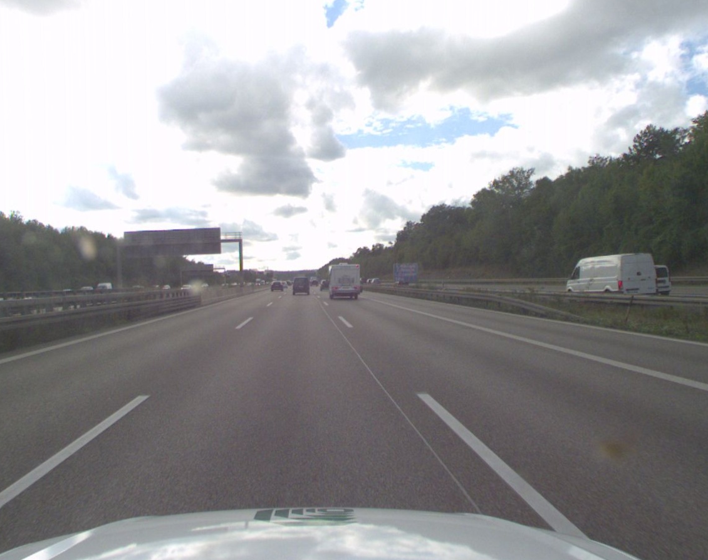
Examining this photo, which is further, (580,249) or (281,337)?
(580,249)

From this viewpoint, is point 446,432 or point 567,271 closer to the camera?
point 446,432

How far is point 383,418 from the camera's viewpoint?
6673mm

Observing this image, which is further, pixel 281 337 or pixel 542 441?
pixel 281 337

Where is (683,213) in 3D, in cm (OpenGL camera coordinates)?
(2781, 562, -5525)

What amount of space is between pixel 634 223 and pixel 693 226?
8.59 metres

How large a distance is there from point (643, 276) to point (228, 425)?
28523 millimetres

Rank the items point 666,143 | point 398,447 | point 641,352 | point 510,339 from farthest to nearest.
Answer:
point 666,143
point 510,339
point 641,352
point 398,447

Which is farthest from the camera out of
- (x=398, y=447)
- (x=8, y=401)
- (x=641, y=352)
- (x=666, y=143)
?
(x=666, y=143)

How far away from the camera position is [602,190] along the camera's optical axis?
7370cm

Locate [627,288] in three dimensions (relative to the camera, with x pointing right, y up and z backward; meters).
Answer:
(13.12, -0.39, -31.19)

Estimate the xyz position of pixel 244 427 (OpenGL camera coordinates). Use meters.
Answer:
(-1.16, -1.51, -6.21)

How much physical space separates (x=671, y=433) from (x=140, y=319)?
22.6 metres

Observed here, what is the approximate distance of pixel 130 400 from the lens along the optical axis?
25.1 feet

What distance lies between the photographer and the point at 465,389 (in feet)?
28.1

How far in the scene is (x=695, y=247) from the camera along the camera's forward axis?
53626 mm

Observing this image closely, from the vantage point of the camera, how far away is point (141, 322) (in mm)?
22491

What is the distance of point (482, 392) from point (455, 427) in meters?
2.33

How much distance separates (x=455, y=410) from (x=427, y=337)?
9.25 meters

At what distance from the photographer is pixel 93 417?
671cm

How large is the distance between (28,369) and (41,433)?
522 centimetres

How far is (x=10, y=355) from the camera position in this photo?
1253 centimetres

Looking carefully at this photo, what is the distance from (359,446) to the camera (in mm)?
5584
